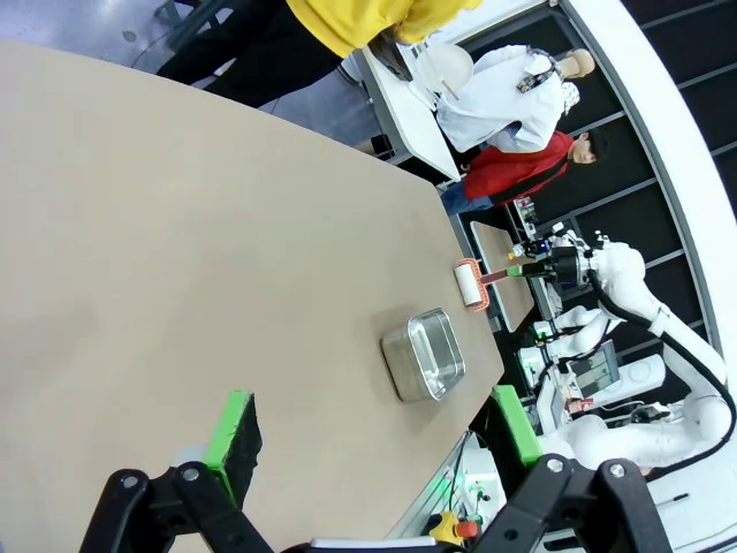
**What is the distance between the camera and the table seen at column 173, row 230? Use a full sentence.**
Looking through the camera, the table seen at column 173, row 230 is about 35.9cm away.

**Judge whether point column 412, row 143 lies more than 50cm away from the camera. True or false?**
True

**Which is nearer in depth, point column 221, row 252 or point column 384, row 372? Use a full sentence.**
Looking at point column 221, row 252 and point column 384, row 372, what sits nearer the lens is point column 221, row 252.

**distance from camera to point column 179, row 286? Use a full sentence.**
Point column 179, row 286 lies at roughly 34.4cm from the camera.

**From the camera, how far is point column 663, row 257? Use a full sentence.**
Seen from the camera, point column 663, row 257 lies at a depth of 338.7cm.

